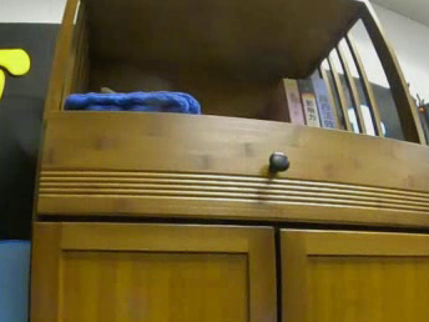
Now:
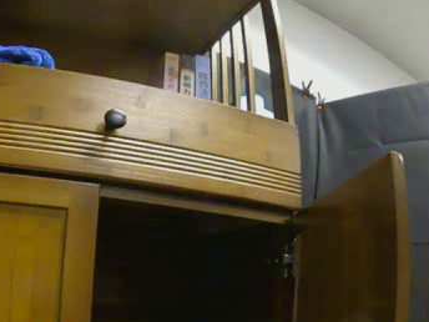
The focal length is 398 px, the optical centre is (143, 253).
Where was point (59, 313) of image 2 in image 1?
out of view
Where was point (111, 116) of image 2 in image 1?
[274, 159]
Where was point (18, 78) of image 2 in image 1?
[174, 126]
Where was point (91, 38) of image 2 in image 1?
[204, 69]
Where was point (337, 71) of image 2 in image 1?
[428, 70]
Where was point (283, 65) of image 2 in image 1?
[402, 81]
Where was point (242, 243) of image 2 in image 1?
hidden
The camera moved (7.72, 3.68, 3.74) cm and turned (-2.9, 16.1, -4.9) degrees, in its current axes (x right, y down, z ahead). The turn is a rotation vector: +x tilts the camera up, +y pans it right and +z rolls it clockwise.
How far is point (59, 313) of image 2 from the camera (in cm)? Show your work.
Match in image 1: out of view, so can't triangulate
Depth ≈ 42.2 cm
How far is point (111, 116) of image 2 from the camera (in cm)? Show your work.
Match in image 1: (274, 159)
Lens distortion: too large to triangulate
Depth ≈ 43.8 cm
